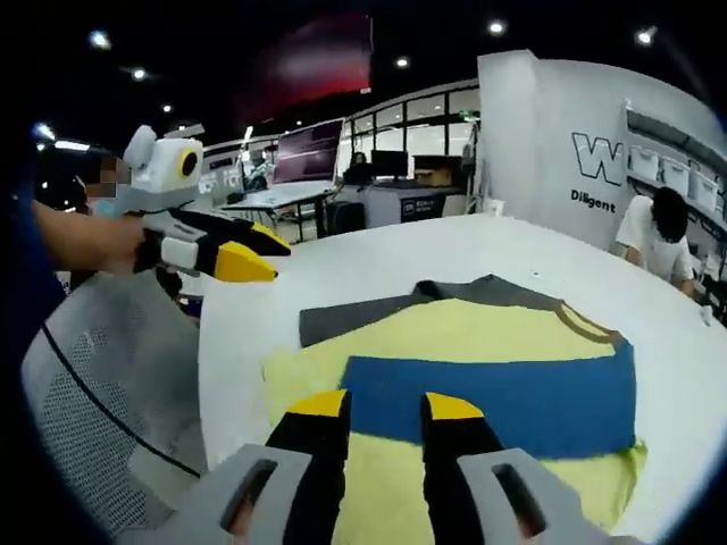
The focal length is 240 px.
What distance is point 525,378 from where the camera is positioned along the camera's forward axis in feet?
0.687

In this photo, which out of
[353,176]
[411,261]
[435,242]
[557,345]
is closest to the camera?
[557,345]

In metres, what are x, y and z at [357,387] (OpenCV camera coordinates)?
(-0.019, 0.099, 0.219)

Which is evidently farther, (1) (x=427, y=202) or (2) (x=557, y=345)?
(1) (x=427, y=202)

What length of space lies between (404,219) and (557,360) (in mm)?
2169

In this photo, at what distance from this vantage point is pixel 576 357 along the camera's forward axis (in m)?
0.223

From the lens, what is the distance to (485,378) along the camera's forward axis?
21.9cm

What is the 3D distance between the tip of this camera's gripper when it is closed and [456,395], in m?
0.112

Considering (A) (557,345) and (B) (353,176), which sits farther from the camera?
(B) (353,176)

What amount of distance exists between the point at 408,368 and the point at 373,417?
0.226 ft

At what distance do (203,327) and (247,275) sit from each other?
0.698 feet

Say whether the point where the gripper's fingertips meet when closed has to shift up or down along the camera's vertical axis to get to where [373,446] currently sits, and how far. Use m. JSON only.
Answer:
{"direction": "down", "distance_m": 0.075}

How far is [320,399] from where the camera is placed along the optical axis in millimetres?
93

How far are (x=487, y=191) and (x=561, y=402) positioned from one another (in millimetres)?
2628

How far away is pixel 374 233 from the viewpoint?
69.4 centimetres

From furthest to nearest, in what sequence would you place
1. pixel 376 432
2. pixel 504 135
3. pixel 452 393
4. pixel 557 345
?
pixel 504 135, pixel 557 345, pixel 452 393, pixel 376 432

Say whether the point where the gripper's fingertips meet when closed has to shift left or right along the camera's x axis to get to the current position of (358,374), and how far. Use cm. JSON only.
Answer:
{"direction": "left", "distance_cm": 3.0}

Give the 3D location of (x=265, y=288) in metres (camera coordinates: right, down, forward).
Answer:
(-0.204, 0.006, 0.406)

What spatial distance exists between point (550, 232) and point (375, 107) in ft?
16.415

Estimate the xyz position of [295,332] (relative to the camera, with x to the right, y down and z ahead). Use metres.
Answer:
(-0.107, 0.061, 0.301)

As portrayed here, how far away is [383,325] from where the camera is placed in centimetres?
31.4

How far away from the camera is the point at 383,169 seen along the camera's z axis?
8.863ft

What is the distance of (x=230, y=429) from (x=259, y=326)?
16.8 cm

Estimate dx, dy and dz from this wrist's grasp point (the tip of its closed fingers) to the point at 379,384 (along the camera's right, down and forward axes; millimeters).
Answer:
(-8, 41, 94)

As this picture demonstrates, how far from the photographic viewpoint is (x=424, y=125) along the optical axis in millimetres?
3486

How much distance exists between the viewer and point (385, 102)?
12.666 ft

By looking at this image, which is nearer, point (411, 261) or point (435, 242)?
point (411, 261)
